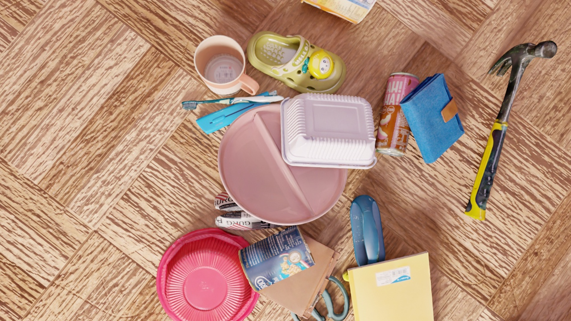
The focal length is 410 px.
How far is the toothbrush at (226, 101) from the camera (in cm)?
74.7
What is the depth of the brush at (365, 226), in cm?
73.5
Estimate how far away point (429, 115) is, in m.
0.72
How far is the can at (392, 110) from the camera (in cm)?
75.3
